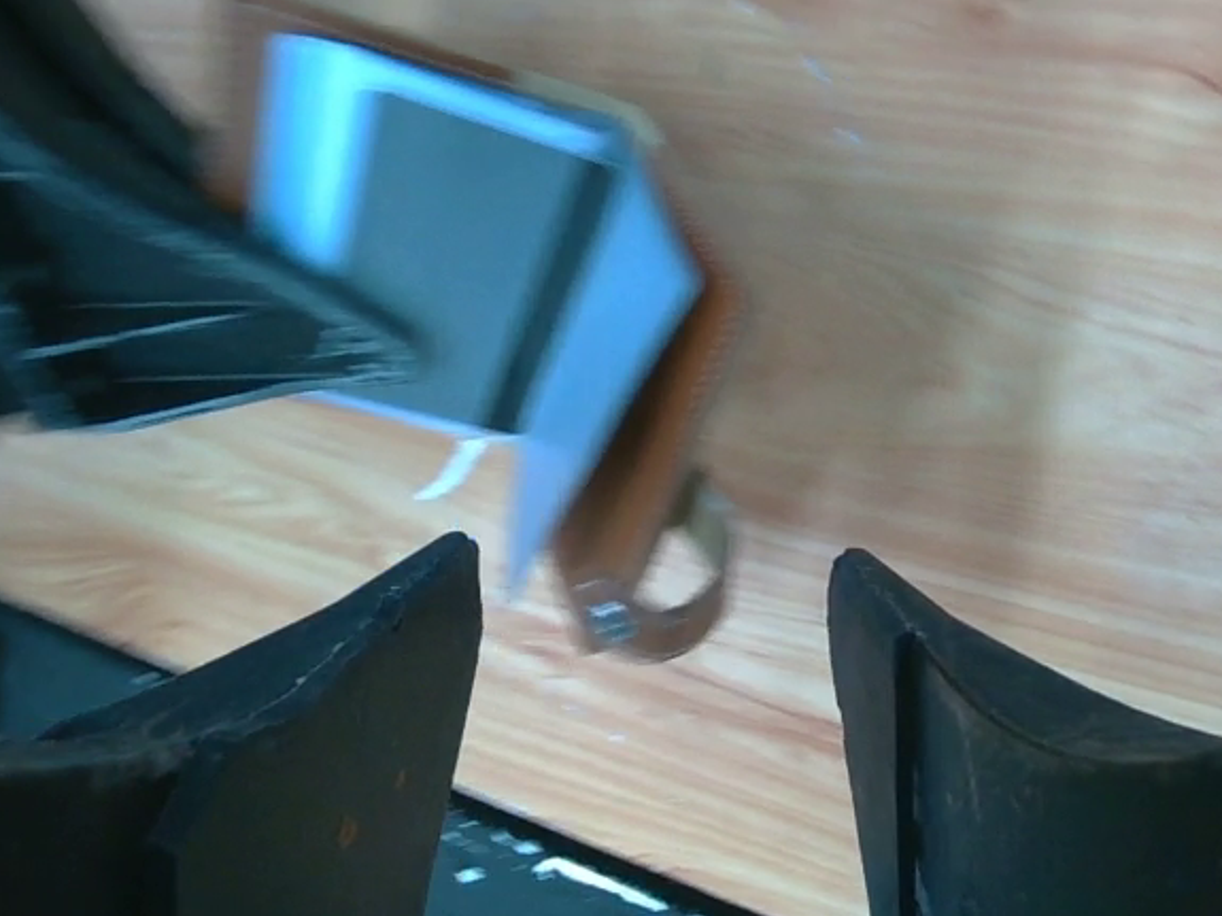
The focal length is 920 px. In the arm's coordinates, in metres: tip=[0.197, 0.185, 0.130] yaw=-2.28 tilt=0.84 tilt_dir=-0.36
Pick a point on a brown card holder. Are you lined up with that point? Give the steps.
Brown card holder: pixel (649, 494)
Where the gripper would land if lowered vertically: (817, 470)
Error right in the image ≈ -0.019 m
Error up in the image ≈ 0.004 m
Image right, in the arm's axes = (cos(yaw), sin(yaw)) = (cos(-2.28), sin(-2.28)) = (-0.651, -0.759)
Image up, in the arm's axes = (-sin(yaw), cos(yaw)) = (0.759, -0.651)
Move = error right × image right + error up × image up = -0.019 × (-0.651, -0.759) + 0.004 × (0.759, -0.651) = (0.015, 0.012) m
Target = tip + move = (0.197, 0.185) + (0.015, 0.012) = (0.212, 0.197) m
Distance to move = √(0.015² + 0.012²) = 0.019 m
Lined up (within 0.02 m)? 0.019 < 0.02, so yes
